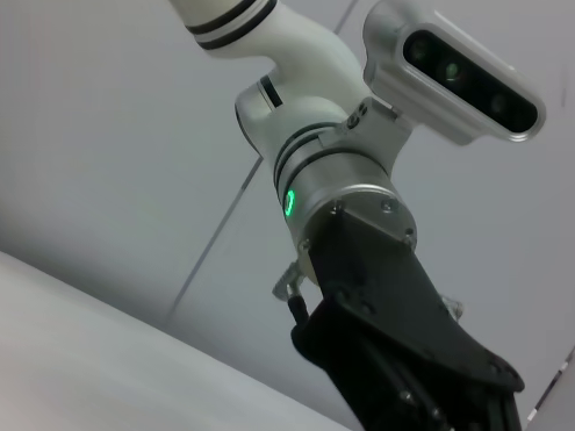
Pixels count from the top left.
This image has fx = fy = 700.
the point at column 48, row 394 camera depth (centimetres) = 51.4
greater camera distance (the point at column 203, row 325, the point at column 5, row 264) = point at column 203, row 325
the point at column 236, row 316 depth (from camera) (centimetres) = 79.5
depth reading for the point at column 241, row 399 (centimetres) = 70.1
